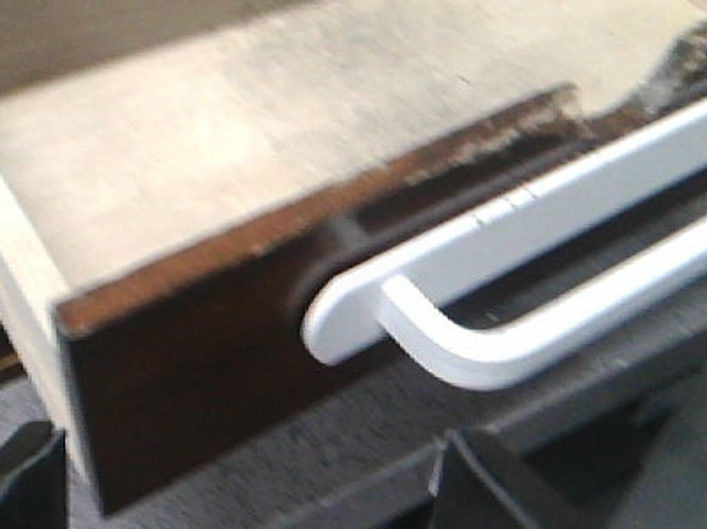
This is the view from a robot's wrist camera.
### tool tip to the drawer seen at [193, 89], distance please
22.7 centimeters

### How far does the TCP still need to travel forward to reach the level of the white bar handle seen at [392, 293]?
8.9 centimeters

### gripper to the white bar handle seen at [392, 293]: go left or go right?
right

